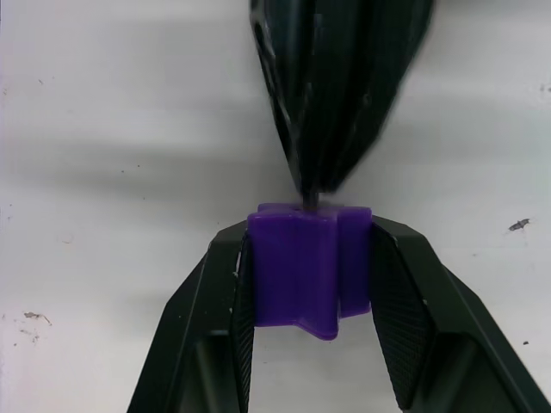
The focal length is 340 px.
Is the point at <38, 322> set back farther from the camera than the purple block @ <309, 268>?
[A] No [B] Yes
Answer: [B] Yes
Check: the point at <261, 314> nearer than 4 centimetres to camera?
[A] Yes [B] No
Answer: [B] No
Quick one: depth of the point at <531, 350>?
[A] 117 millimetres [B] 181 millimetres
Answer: [A] 117 millimetres
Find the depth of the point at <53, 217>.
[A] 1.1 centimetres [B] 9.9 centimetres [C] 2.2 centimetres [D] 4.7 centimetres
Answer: [B] 9.9 centimetres
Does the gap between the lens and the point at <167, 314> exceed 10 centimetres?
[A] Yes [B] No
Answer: [B] No
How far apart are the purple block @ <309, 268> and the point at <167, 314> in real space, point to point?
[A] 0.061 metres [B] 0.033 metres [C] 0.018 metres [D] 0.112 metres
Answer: [B] 0.033 metres
